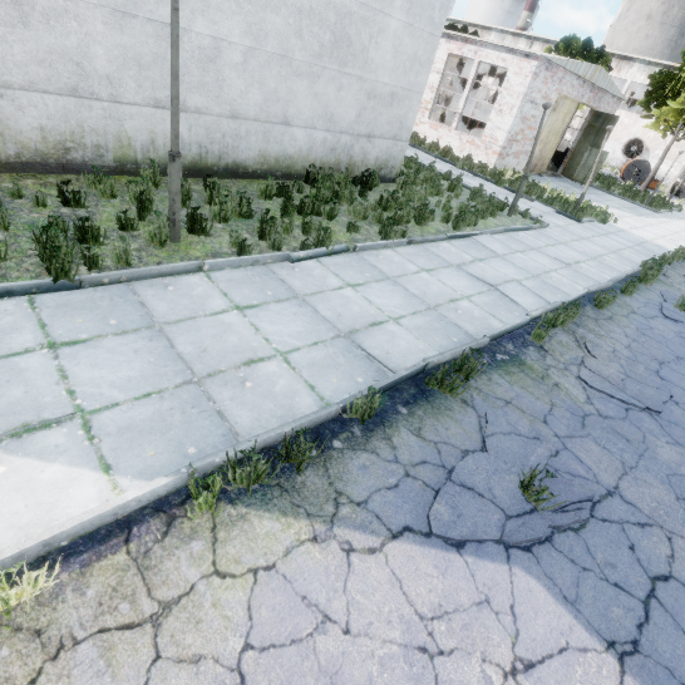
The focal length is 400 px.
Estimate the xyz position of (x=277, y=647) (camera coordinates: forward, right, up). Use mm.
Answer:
(2539, -395, -1891)

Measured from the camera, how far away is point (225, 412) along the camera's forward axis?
3.91m

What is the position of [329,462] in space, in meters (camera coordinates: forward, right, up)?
(3.72, -0.11, -1.10)

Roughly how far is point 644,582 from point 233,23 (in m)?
10.2

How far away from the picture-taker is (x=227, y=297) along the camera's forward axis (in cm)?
545

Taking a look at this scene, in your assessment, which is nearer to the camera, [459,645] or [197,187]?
[459,645]

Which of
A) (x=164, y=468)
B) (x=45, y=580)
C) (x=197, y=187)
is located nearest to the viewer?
(x=45, y=580)

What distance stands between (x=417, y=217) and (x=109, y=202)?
655 centimetres

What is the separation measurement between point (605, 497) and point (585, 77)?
24.3 metres

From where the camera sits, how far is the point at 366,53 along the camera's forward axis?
31.4 feet

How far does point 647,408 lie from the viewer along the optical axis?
565 cm

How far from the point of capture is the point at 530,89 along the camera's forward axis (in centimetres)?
1817

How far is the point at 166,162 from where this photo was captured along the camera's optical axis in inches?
325

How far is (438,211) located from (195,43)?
7068mm

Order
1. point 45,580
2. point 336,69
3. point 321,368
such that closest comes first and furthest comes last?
point 45,580 < point 321,368 < point 336,69

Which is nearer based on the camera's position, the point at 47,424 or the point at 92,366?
the point at 47,424

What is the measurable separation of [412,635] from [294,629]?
806 millimetres

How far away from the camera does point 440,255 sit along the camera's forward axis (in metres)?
8.69

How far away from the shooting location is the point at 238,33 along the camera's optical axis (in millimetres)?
7692

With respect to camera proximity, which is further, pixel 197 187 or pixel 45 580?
pixel 197 187

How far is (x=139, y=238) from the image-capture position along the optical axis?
20.2 feet

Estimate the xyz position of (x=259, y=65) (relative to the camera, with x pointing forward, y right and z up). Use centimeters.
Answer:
(825, -170, 570)

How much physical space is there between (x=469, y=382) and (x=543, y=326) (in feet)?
9.20
